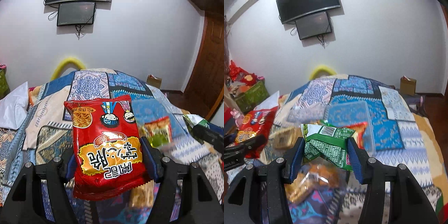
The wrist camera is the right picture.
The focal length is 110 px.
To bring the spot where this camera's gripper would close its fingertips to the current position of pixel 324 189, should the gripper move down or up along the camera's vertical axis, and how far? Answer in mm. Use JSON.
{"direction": "down", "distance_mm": 133}

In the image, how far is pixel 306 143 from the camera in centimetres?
10.9

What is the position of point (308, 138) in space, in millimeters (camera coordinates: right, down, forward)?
(-30, 29, 111)

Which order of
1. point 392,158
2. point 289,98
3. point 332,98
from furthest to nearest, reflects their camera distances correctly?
point 289,98
point 332,98
point 392,158

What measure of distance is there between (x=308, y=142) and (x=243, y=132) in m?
0.150

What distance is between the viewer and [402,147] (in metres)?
0.232

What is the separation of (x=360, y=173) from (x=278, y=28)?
5.284ft

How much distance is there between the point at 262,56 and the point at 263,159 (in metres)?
1.571

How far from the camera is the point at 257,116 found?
0.167m

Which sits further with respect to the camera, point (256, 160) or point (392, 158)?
point (256, 160)

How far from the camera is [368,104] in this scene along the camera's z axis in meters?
0.406

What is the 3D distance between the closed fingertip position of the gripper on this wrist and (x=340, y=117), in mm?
245

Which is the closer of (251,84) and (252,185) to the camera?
(252,185)

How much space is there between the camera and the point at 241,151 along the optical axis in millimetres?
91

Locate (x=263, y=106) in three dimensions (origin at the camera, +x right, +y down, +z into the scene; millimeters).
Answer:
(-673, -53, 829)

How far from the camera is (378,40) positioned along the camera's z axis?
976 millimetres

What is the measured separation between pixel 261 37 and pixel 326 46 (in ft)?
3.273

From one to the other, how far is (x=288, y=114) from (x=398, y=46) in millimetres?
1402

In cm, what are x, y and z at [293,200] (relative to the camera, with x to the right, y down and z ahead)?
(-7.9, 17.8, 14.5)

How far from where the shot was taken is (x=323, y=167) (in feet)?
0.645

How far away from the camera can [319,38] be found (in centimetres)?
102.4

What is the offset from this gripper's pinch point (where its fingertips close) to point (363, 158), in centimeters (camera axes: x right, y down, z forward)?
(3.6, -0.2, -4.9)

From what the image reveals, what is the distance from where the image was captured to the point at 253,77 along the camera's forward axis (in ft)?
4.015

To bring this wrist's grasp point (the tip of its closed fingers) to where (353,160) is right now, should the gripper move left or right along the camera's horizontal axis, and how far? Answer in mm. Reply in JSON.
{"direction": "right", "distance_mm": 29}

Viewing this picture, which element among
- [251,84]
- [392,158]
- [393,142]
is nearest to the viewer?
[392,158]

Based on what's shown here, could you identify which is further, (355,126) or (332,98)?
(332,98)

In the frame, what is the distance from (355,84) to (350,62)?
2.748 ft
